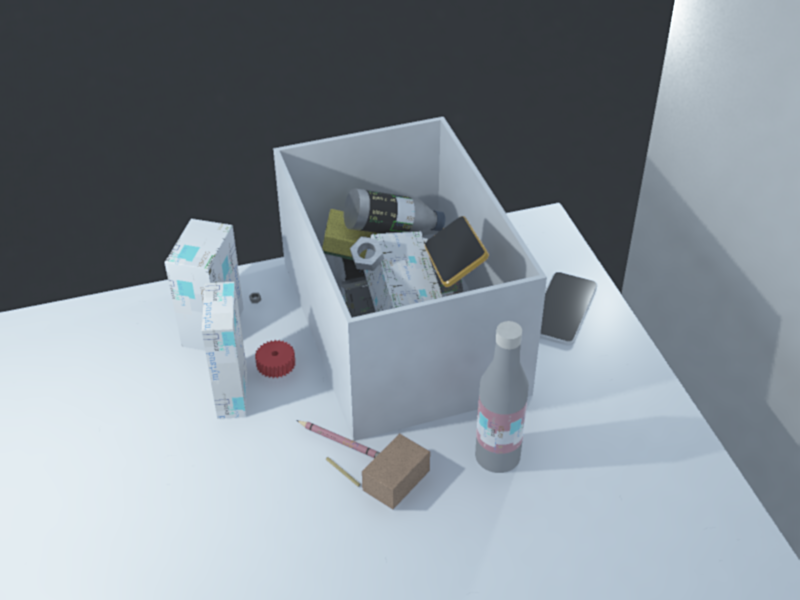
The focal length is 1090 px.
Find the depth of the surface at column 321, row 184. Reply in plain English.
Seen from the camera, the surface at column 321, row 184 lies at a depth of 1.63 meters.

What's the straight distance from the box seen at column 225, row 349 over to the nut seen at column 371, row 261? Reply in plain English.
The direct distance between the box seen at column 225, row 349 and the nut seen at column 371, row 261 works out to 0.23 meters.

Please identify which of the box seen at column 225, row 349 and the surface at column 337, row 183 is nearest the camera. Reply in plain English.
Between the box seen at column 225, row 349 and the surface at column 337, row 183, the one more in the foreground is the box seen at column 225, row 349.

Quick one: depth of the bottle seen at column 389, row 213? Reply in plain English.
The scene depth at the bottle seen at column 389, row 213 is 1.57 meters.

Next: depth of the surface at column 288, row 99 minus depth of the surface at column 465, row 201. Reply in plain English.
The depth of the surface at column 288, row 99 exceeds that of the surface at column 465, row 201 by 2.07 meters.

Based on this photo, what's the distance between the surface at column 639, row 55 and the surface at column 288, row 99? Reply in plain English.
Going straight from the surface at column 639, row 55 to the surface at column 288, row 99 covers 1.26 meters.

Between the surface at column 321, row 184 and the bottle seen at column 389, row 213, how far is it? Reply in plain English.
Measured in 3D, the distance from the bottle seen at column 389, row 213 to the surface at column 321, row 184 is 0.13 meters.

